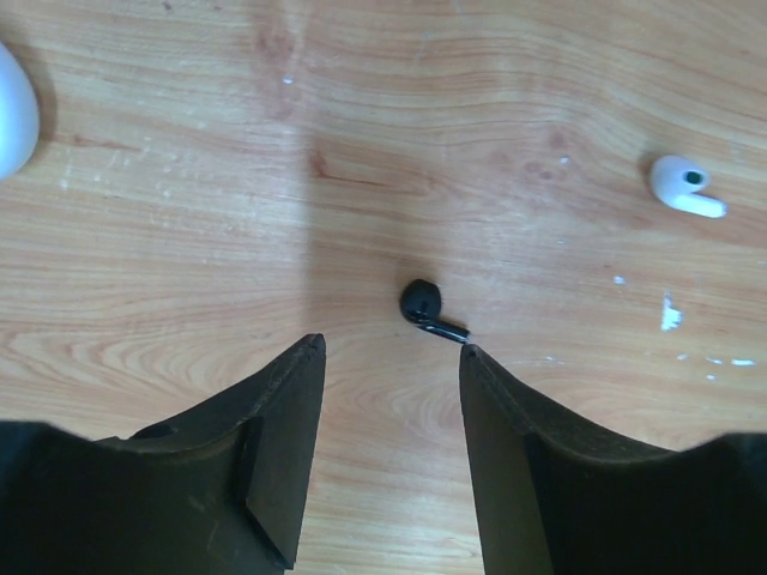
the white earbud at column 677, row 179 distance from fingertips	10.4 centimeters
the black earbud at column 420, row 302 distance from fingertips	2.7 centimeters
